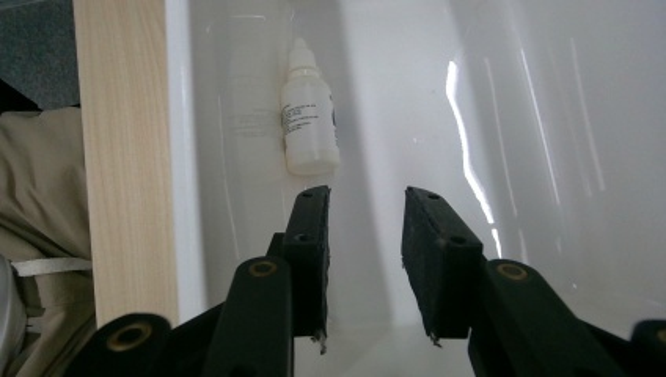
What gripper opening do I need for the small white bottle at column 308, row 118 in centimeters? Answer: Approx. 2.9 centimeters.
